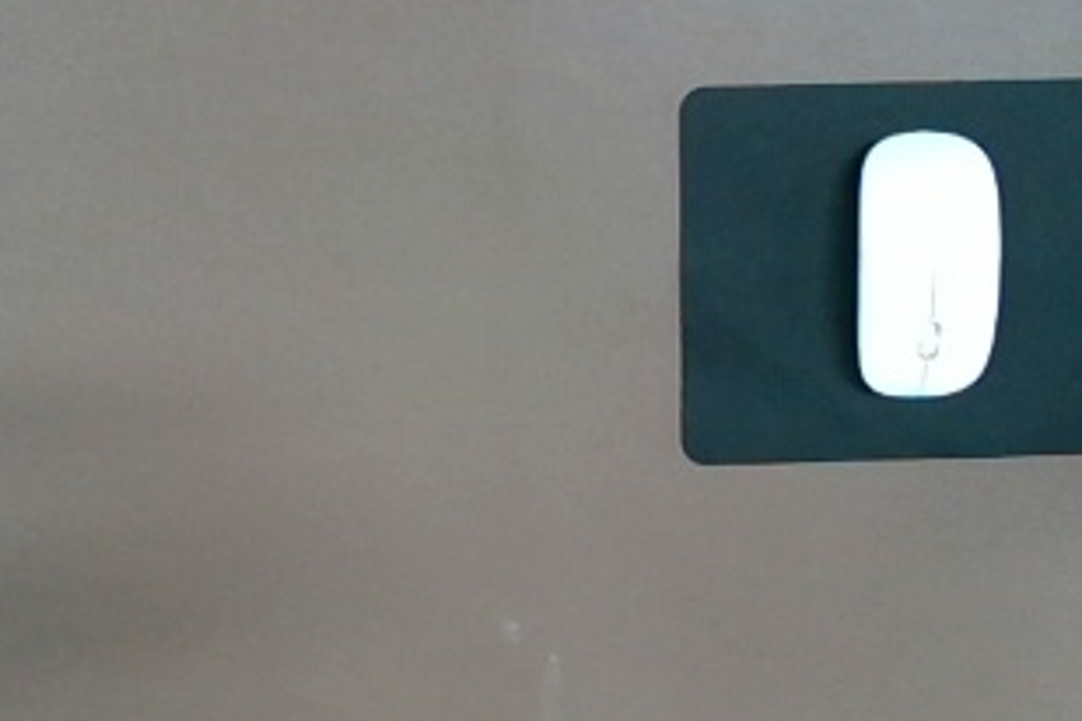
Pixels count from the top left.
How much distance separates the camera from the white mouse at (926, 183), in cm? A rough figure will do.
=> 57 cm, roughly.
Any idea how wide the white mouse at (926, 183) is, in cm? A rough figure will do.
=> About 6 cm.
